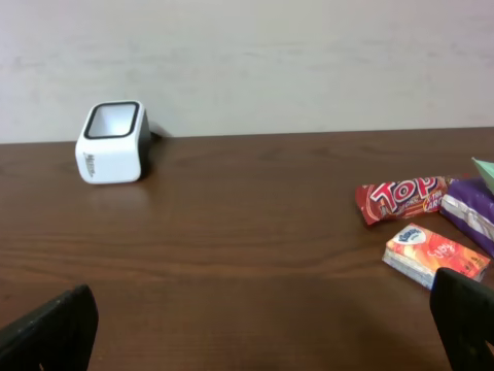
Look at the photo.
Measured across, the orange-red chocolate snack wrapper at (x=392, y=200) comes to 4.4cm.
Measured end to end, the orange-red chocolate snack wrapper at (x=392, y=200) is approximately 10.2cm.
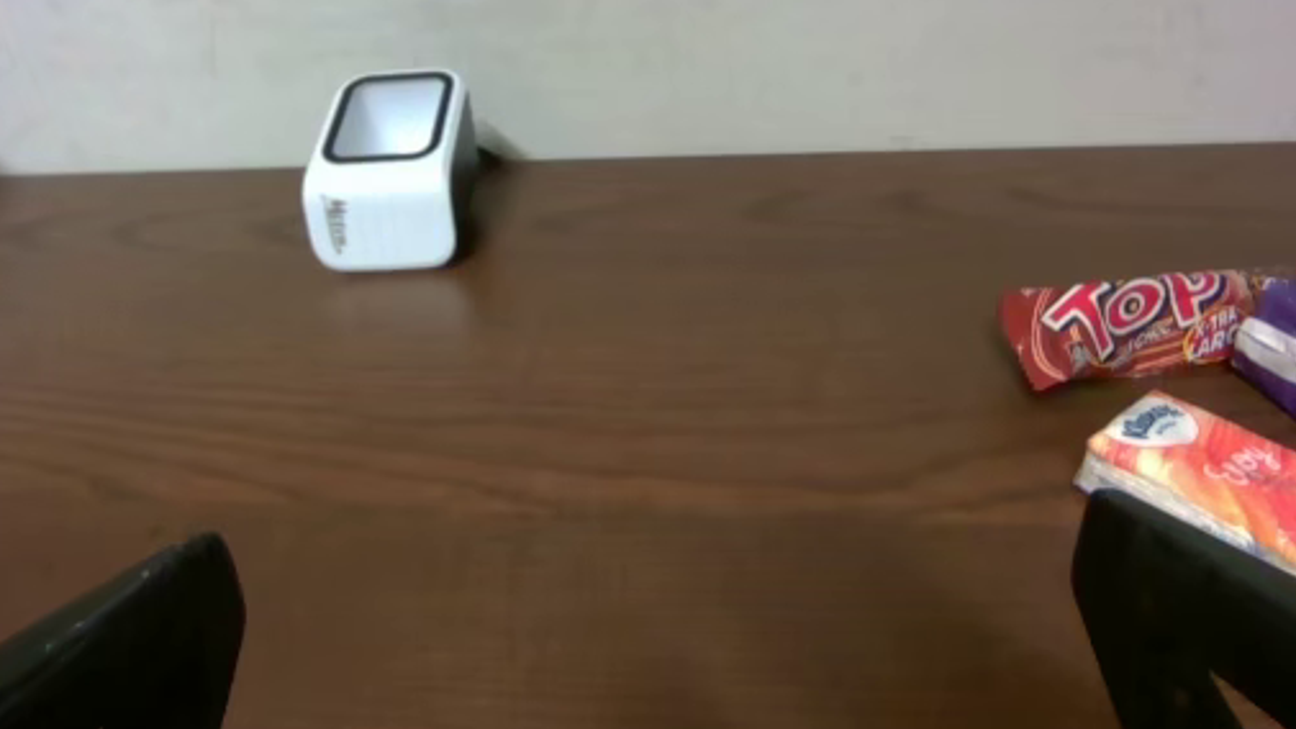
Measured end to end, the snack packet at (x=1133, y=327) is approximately 10.1cm.
